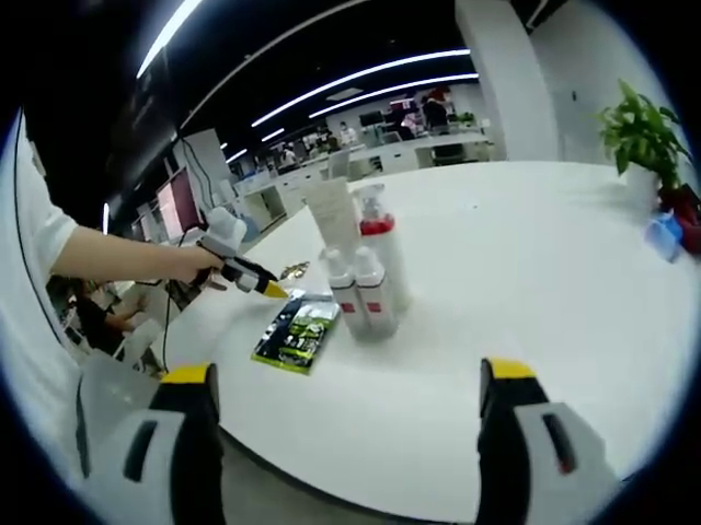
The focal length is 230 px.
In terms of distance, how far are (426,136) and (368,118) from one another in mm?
1819

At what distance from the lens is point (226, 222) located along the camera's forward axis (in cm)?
33.6

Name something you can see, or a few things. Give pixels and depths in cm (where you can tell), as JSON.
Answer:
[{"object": "tall tube", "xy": [334, 222], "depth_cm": 27.1}, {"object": "potted plant", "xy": [641, 142]}, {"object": "red-collared pump bottle", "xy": [381, 249], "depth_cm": 25.7}]

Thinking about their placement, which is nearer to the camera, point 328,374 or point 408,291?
point 328,374

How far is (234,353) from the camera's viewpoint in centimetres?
32.2

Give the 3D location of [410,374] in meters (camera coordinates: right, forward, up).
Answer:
(0.065, 0.215, -0.120)

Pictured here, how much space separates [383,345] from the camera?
26.2 cm

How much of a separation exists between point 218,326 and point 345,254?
342mm

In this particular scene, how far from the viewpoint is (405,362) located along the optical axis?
0.231 metres

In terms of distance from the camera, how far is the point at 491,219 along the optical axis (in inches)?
16.79

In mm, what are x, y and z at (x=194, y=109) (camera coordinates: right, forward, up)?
(-2574, 2548, 2535)

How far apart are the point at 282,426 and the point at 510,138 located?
279.6cm

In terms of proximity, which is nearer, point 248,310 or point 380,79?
point 248,310

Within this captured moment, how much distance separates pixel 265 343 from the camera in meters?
0.320

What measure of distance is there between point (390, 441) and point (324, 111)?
20.037ft

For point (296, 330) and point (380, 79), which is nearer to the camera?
point (296, 330)

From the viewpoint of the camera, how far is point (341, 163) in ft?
6.533

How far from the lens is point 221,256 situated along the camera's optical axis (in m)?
0.348
